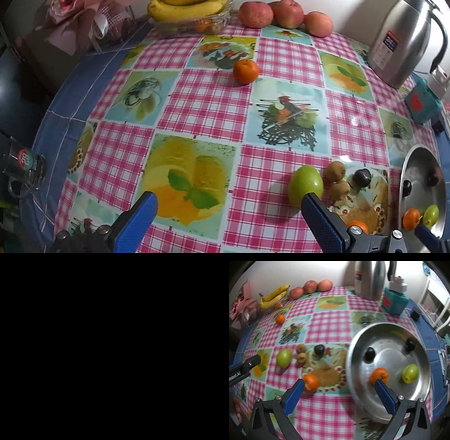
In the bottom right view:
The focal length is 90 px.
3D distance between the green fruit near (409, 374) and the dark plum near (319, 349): 20 centimeters
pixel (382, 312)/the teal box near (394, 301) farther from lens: pixel (382, 312)
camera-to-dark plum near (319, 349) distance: 18 centimeters
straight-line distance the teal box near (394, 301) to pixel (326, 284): 31 centimeters
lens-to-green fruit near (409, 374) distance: 13 centimeters
